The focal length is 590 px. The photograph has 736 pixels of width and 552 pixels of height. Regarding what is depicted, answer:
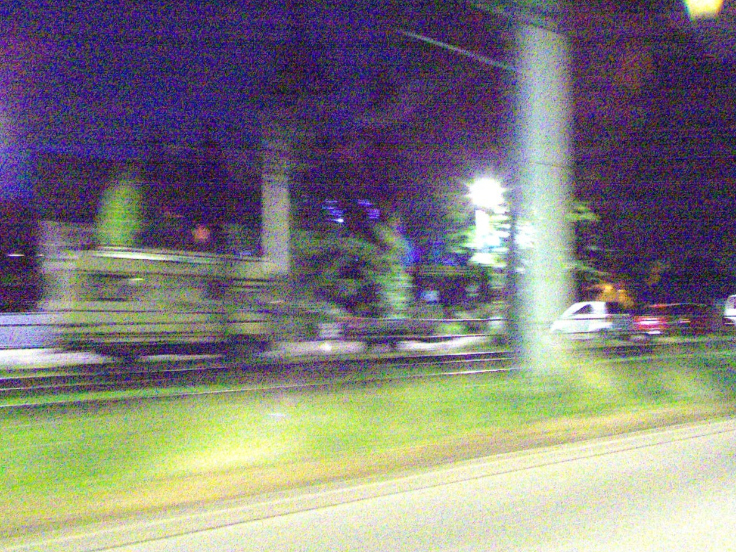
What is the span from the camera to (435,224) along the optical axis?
33601mm

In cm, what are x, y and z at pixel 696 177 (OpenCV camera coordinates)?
(1791, -516, 3160)

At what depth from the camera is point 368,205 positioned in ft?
88.0

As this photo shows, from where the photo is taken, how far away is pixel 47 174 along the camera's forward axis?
94.2 ft

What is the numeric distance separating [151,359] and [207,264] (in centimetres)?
271

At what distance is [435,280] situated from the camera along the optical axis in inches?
1690

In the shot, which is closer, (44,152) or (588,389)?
(588,389)

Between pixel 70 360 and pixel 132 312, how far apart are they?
1572 millimetres

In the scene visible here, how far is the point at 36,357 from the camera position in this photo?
534 inches

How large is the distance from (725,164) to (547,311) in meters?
36.3

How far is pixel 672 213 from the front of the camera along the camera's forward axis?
37.7 m

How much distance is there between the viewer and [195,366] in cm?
1183

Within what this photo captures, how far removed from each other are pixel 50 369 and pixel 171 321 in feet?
10.9

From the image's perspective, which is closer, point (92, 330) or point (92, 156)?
point (92, 330)

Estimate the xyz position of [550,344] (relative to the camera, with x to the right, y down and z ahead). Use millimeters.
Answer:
(2079, 750, 6605)

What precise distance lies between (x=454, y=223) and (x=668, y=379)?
25.9 meters

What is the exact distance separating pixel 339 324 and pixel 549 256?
10.2 m

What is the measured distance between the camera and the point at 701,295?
3595cm

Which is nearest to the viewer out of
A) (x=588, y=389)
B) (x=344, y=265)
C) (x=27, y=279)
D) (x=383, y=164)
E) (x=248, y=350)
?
(x=588, y=389)

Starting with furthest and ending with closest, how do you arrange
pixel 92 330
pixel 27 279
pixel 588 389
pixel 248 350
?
pixel 27 279 → pixel 248 350 → pixel 92 330 → pixel 588 389

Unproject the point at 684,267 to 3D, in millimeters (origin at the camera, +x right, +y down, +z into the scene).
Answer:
(18893, -502, 34443)

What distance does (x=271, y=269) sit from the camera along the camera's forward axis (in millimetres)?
14613

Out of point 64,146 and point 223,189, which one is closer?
point 64,146
